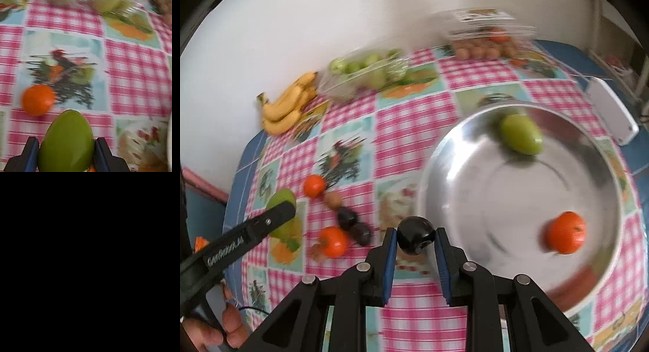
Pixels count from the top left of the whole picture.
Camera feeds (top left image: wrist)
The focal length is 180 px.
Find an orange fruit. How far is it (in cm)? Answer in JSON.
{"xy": [38, 99], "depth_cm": 18.0}
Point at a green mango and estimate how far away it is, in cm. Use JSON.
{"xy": [66, 151], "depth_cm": 10.2}
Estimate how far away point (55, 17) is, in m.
0.271
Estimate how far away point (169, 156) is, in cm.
17.6
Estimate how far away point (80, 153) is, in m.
0.104
